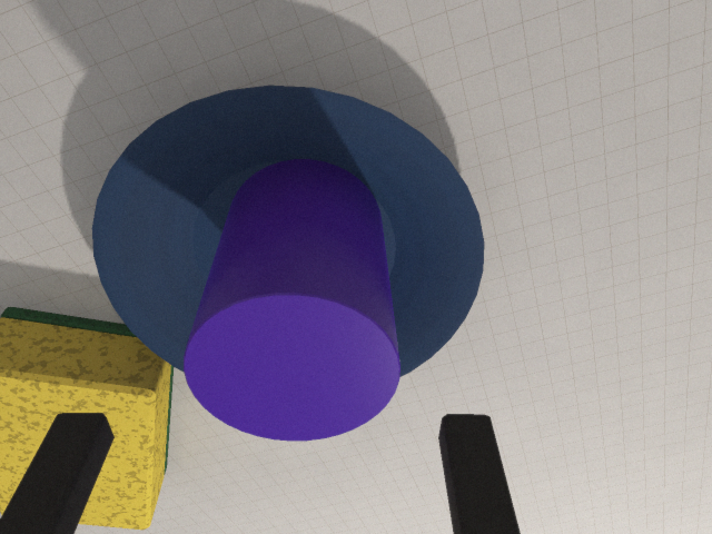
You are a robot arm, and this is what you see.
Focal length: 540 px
What forward advance puts the fingertips level with the cylinder?
Answer: 11 millimetres
How far left or right of the fingertips is the cylinder?
Answer: Right: 6 millimetres
What's the horizontal offset of the plate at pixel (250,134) from the tool tip in this view?
Answer: Left: 13 millimetres
Relative to where the hand is now, is the spot at pixel (338,445) left or right?
Answer: Right
Looking at the image, is the sponge situated on the gripper's left or right?
Answer: Left
what sideways move puts the gripper in line with the spot at pixel (583,140)?
Answer: Right: 104 millimetres
